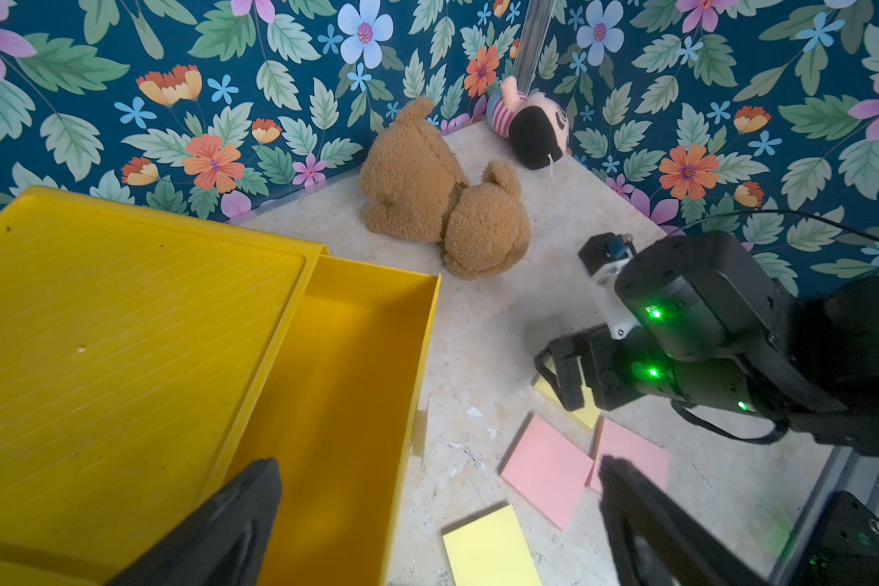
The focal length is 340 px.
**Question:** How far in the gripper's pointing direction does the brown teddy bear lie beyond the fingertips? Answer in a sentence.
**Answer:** Along the gripper's pointing direction, the brown teddy bear lies ahead of the fingertips by 14.6 inches.

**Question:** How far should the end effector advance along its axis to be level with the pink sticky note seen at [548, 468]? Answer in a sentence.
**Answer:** Ignoring sideways offset, the pink sticky note seen at [548, 468] is ahead of the fingertips along the approach axis by 7.4 inches.

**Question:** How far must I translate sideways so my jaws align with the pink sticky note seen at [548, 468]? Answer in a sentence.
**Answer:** The arm's lateral step to align the jaws with the pink sticky note seen at [548, 468] is 4.5 inches right.

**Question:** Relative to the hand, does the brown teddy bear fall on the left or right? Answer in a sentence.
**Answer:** Horizontally, the brown teddy bear is offset from the gripper to the left.

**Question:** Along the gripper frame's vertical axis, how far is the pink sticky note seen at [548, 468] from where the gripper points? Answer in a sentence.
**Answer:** The gripper's vertical error to the pink sticky note seen at [548, 468], expressed in its own frame, is 10.0 inches down.

